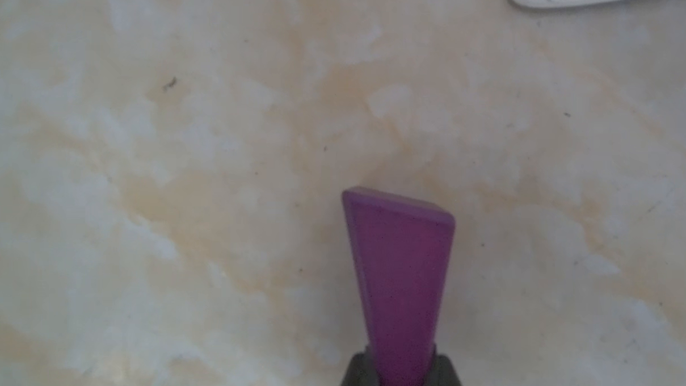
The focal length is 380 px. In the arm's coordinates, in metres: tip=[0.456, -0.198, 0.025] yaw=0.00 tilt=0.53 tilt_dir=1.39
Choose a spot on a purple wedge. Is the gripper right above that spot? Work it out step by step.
Purple wedge: at (400, 289)
Where the gripper would land: (389, 365)
Gap right in the picture ≈ 0.002 m
Gap up in the picture ≈ 0.020 m
Picture right, in the arm's axes = (cos(yaw), sin(yaw)) = (cos(0.00), sin(0.00)) = (1.000, 0.000)
Picture up, in the arm's axes = (-sin(yaw), cos(yaw)) = (0.000, 1.000)
Move = gap right × picture right + gap up × picture up = 0.002 × (1.000, 0.000) + 0.020 × (0.000, 1.000) = (0.002, 0.020) m
Target = tip + move = (0.456, -0.198) + (0.002, 0.020) = (0.458, -0.178) m
Length of the move = √(0.002² + 0.020²) = 0.02010 m
Lined up (within 0.02 m)? 0.02010 ≥ 0.02, so no
